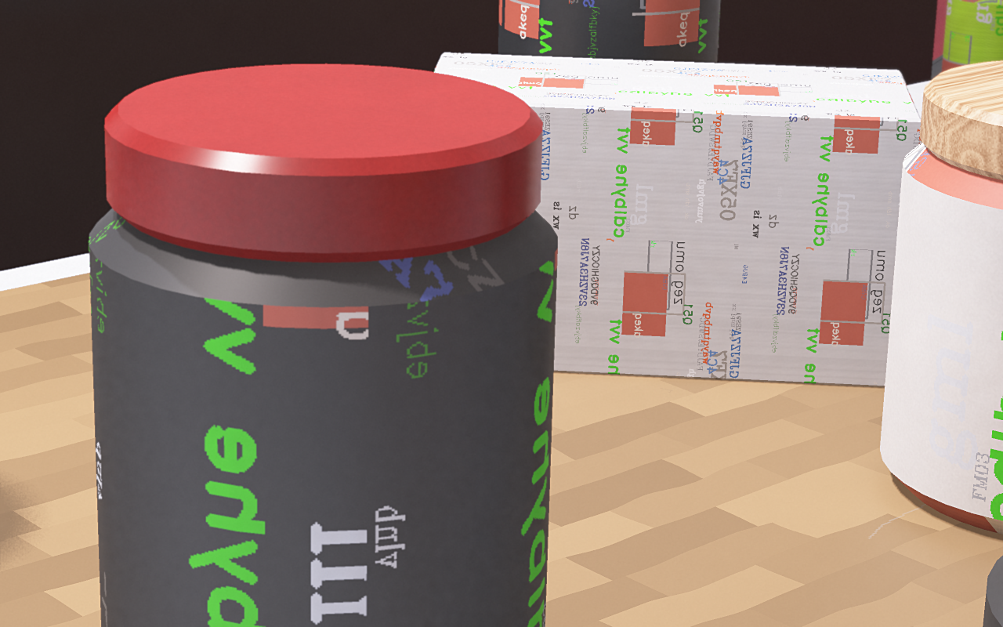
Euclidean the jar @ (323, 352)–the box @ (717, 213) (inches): 12.7
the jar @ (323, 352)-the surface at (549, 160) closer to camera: jar @ (323, 352)
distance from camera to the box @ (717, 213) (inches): 25.0
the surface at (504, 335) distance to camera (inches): 13.2
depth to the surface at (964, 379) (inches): 21.3
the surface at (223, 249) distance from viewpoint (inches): 12.8
